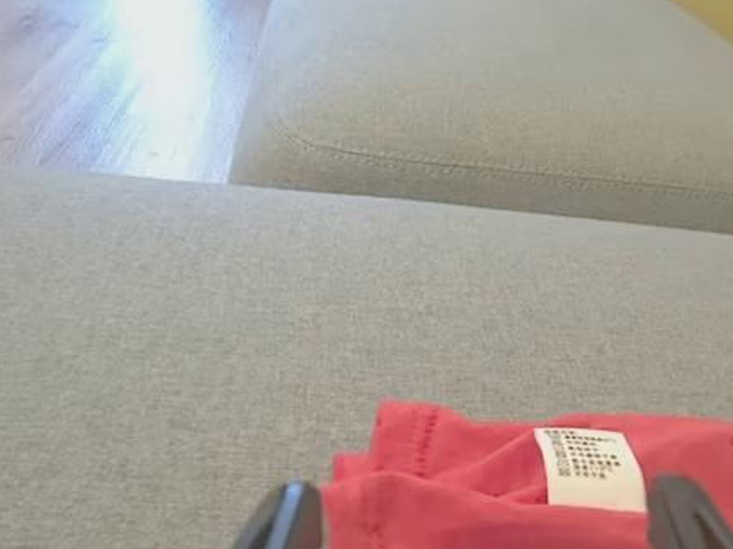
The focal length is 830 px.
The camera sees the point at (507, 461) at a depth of 22.1 cm.
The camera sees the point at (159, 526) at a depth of 22.3 cm.
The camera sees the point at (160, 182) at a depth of 44.7 cm.
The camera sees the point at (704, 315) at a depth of 34.5 cm.
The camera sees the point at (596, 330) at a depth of 32.4 cm.
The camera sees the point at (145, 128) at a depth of 156.5 cm.
